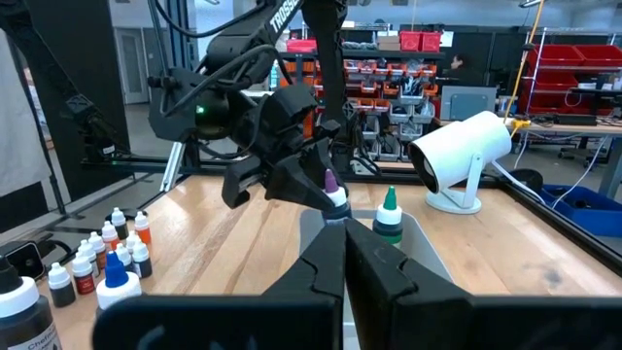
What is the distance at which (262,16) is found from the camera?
1.335 feet

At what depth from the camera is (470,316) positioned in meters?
0.04

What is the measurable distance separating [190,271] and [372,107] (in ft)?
6.57

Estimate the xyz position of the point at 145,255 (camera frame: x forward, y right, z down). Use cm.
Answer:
(38.3, -20.5, 9.7)

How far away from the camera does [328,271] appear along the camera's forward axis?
6.7 cm

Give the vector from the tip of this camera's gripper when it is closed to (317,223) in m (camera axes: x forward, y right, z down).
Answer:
(0.286, -0.005, 0.040)

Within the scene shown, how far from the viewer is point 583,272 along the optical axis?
420mm

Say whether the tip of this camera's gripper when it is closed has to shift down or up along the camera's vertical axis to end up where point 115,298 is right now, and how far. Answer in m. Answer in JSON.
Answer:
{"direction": "down", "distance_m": 0.069}

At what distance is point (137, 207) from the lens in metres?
0.58

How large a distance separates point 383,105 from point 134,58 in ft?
12.26

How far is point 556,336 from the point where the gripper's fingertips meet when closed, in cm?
7.5

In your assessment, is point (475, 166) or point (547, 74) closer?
point (475, 166)

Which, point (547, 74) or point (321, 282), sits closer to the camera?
point (321, 282)

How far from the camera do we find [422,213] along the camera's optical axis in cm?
58.3

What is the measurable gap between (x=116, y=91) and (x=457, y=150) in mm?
2840

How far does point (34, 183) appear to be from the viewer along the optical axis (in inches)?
81.51

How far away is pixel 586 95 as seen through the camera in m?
3.26

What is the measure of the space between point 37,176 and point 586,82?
5028 millimetres

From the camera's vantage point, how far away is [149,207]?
584mm

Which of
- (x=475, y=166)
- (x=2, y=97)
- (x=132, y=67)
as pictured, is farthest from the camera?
(x=132, y=67)

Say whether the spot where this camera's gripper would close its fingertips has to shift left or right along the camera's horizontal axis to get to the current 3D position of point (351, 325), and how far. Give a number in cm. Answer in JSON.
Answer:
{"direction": "right", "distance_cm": 2.9}

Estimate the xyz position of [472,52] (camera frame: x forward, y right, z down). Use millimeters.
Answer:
(4143, 2123, -1650)

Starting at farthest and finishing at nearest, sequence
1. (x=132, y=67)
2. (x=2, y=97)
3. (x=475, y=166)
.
(x=132, y=67)
(x=2, y=97)
(x=475, y=166)

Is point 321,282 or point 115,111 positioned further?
point 115,111

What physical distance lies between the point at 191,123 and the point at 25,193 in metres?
2.44

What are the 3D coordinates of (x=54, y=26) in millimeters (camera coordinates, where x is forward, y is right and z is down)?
(1977, -1635, -949)

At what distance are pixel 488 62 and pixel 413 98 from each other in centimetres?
276.6
